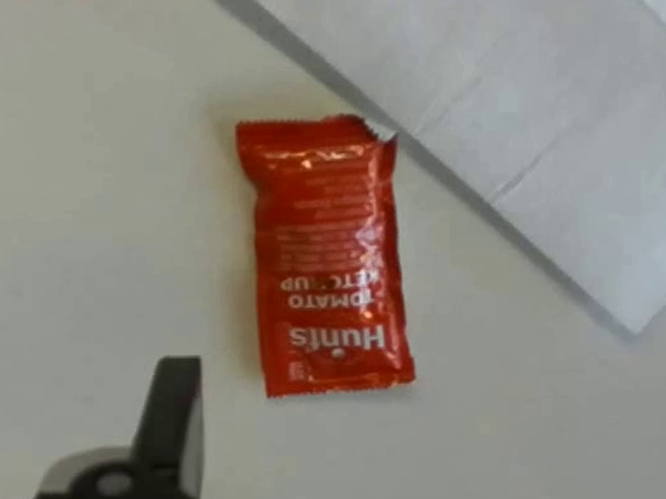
Operator: What width must the gripper clear to close on the red sachet at column 333, row 258, in millimetres? Tell me briefly.
Robot: It's about 34 mm across.
Operator: What is the longest dimension of the red sachet at column 333, row 258, in millimetres? Tell me briefly.
Robot: I'd say 67 mm.
Operator: Estimate the camera's range to the white sheet at column 542, row 37. (Unit: millimetres) Tell me briefly.
Robot: Roughly 214 mm.
Operator: Depth reading at the red sachet at column 333, row 258, in millimetres? Tell me briefly.
Robot: Depth: 222 mm.
